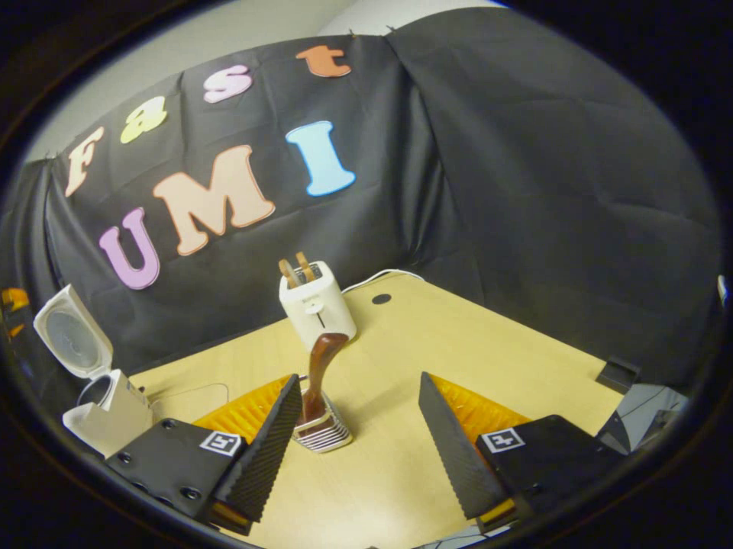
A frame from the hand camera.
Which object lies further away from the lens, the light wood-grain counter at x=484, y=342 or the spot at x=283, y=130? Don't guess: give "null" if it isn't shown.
The spot at x=283, y=130.
